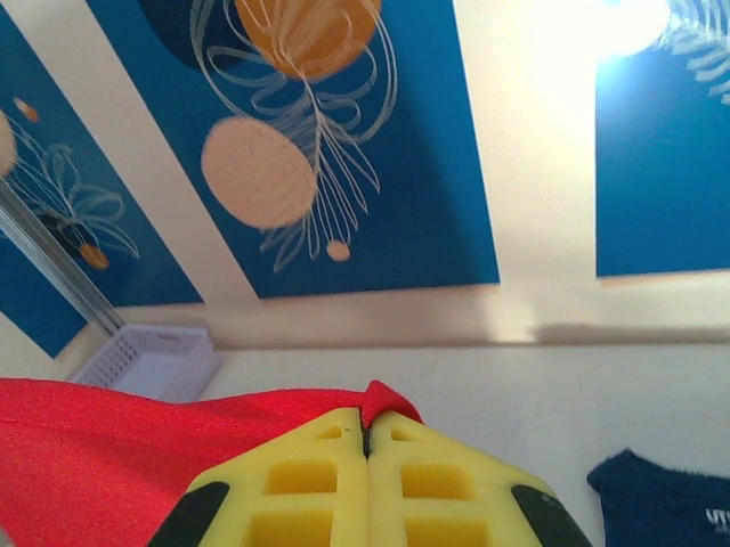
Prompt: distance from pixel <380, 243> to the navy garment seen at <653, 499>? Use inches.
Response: 17.1 inches

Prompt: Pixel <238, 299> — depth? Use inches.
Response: 32.2 inches

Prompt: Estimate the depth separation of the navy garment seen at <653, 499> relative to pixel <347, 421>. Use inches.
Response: 14.5 inches

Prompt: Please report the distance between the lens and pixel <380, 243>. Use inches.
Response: 25.7 inches

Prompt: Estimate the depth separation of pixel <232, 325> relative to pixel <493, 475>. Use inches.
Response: 31.9 inches

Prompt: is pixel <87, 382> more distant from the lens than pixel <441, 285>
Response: yes

